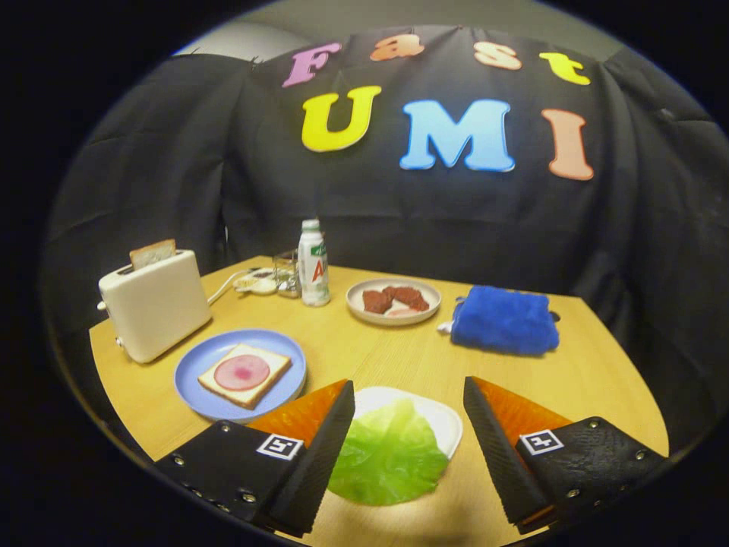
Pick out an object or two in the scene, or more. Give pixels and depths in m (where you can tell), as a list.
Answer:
- blue plate (197,372)
- cream toaster (154,304)
- pale wooden table (368,356): 0.371 m
- pale plate (392,301): 0.528 m
- folded blue towel (505,320): 0.348 m
- leafy greens (387,456): 0.176 m

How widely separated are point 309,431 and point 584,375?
0.411 metres

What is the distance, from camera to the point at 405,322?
0.441 metres

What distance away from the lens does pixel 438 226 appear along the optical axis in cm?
71.9

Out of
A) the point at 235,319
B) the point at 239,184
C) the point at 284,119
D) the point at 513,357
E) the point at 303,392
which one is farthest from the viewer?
the point at 239,184

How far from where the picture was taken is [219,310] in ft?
1.771

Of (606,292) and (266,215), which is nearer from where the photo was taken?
(606,292)

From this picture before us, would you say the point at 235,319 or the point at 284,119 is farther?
the point at 284,119

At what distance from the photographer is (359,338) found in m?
0.423

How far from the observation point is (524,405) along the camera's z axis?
8.5 centimetres

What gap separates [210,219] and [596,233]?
1.579 metres

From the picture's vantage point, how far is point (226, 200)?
40.52 inches

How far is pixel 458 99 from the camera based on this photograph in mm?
570

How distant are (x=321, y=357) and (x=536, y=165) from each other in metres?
0.803

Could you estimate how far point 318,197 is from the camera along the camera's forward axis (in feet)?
2.756

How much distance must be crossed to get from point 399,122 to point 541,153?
46.8cm

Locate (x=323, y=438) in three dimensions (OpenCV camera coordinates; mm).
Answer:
(-20, 74, 77)

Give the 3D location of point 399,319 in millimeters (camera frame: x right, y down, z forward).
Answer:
(63, 95, 439)
